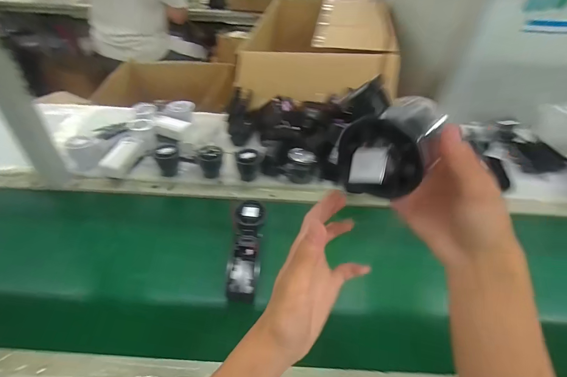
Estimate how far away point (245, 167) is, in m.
0.582
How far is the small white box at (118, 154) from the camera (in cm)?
61.2
